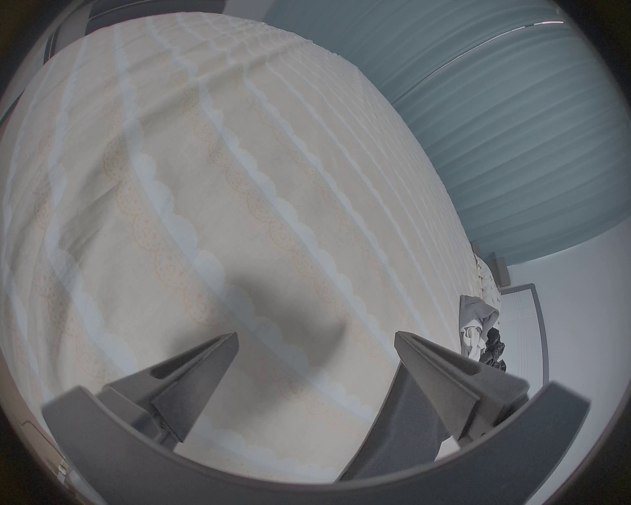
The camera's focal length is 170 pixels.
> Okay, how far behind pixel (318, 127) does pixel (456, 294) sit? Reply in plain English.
196 mm behind.
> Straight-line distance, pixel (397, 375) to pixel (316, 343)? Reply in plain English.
It comes to 134 mm.
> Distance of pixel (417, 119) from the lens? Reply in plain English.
899 mm or so.
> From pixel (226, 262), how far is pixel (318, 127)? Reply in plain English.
It comes to 215 mm.
